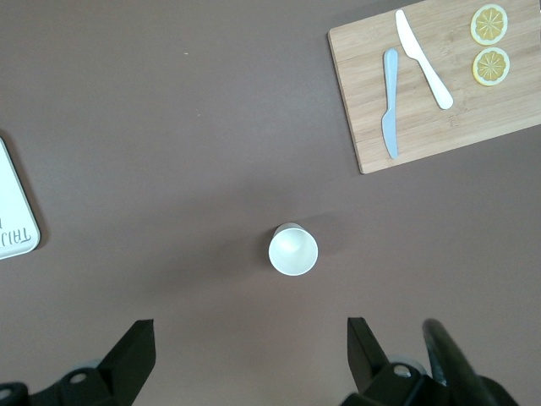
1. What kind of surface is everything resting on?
Everything is on a smooth, plain grey-brown surface.
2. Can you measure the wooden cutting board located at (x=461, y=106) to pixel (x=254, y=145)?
Looks like 0.352 metres.
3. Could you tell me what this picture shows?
Seen from above, a small white cup sits near a wooden board holding two knives and two lemon slices, with part of a white object with lettering at the left and black gripper parts along the bottom edge.
